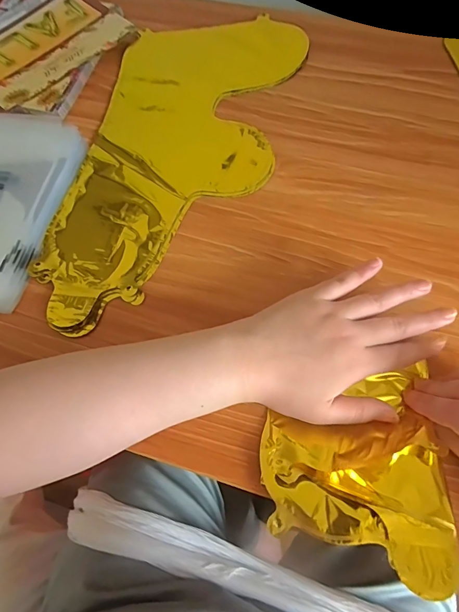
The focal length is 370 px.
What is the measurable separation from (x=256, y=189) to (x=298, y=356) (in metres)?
0.192

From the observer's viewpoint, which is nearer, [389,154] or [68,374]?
[68,374]

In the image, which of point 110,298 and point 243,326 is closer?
point 243,326

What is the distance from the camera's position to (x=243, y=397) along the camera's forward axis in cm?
26.7

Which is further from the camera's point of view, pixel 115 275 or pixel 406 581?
pixel 115 275

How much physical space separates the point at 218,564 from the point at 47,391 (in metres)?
0.323

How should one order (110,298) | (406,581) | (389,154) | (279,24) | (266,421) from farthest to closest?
(279,24)
(389,154)
(110,298)
(266,421)
(406,581)

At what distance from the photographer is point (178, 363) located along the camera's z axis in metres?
0.260

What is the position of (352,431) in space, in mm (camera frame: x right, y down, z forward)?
(92, 94, 278)

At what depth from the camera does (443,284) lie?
1.087ft

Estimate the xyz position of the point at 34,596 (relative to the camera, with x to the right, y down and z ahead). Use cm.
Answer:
(-25.5, 37.9, 48.4)

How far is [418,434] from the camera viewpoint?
264mm

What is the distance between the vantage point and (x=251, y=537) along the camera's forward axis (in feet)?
2.353

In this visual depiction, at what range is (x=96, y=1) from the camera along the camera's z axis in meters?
0.471

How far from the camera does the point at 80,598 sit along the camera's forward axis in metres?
0.407

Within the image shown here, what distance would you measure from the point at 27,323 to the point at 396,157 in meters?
0.403

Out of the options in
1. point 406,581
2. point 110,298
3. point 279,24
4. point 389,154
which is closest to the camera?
point 406,581

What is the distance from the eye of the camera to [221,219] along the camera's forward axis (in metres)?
0.363

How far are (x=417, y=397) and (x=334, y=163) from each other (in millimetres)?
240

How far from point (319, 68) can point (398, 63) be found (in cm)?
9.3

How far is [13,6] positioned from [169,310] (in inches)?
18.17

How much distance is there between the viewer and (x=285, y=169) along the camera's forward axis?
382 millimetres

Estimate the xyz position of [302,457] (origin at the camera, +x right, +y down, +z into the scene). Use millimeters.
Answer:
(53, 110, 271)
